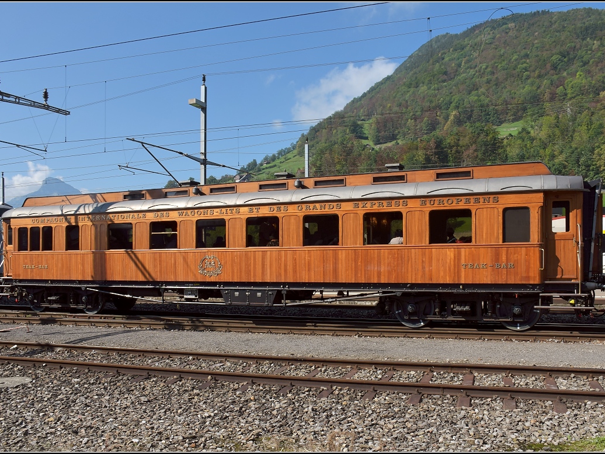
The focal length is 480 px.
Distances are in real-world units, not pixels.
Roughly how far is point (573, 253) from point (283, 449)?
7.71 m

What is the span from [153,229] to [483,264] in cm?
880

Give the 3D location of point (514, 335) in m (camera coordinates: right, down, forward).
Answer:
(4.44, 2.28, 9.88)

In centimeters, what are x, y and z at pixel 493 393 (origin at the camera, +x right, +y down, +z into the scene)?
(261, 227, 644)

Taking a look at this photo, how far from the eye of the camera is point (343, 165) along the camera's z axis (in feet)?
248

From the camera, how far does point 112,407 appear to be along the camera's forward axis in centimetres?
664

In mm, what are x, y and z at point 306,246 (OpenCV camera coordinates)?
(96, 473, 11753)

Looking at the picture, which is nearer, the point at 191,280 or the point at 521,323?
the point at 521,323

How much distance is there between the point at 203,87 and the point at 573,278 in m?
16.6

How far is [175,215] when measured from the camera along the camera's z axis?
13272 millimetres

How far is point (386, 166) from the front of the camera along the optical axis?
12.2 metres

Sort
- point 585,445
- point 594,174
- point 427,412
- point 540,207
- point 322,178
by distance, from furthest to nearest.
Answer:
point 594,174, point 322,178, point 540,207, point 427,412, point 585,445

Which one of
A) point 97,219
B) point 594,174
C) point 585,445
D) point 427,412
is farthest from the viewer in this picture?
point 594,174

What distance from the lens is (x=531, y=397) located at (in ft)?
20.7

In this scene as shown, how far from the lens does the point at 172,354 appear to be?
918cm

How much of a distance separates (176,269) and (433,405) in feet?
28.6

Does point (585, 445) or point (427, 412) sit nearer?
point (585, 445)

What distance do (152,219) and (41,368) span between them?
5578mm

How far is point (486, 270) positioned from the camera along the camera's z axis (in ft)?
33.3

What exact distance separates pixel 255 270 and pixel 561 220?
23.6ft

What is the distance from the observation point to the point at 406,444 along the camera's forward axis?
5.18m

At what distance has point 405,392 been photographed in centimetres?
675

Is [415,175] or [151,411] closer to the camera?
[151,411]
